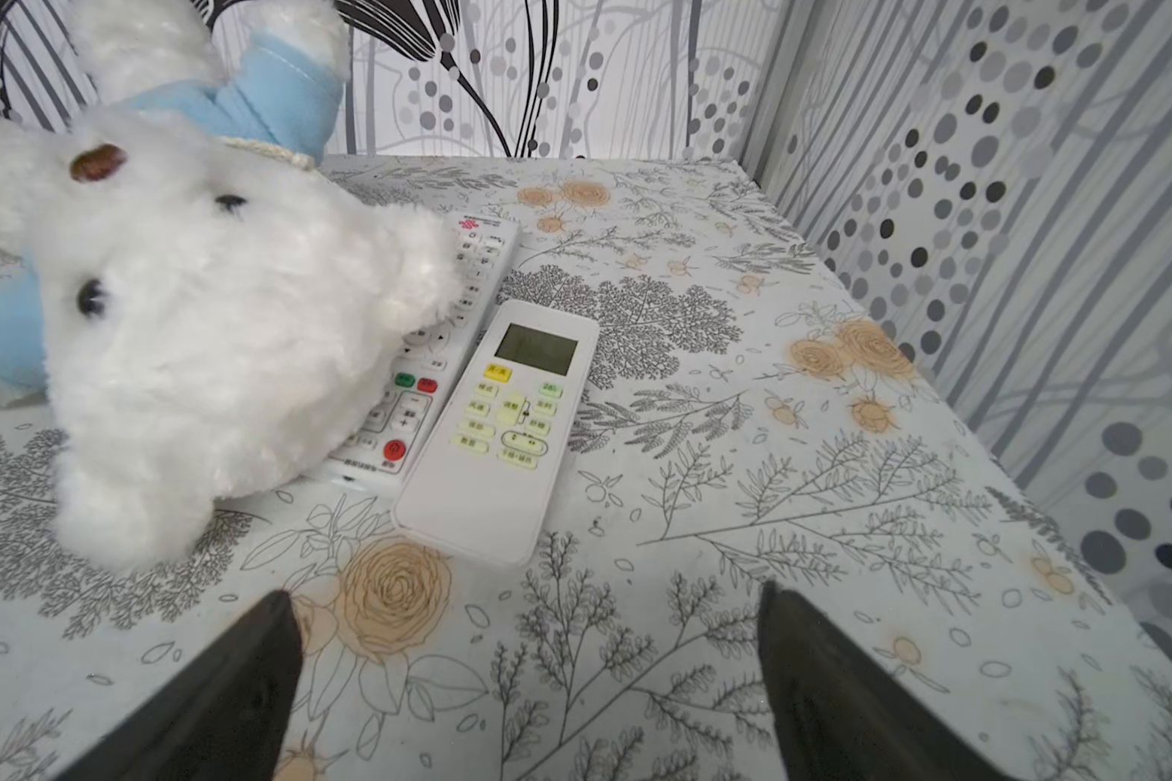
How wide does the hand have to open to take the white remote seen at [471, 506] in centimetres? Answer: 5.3
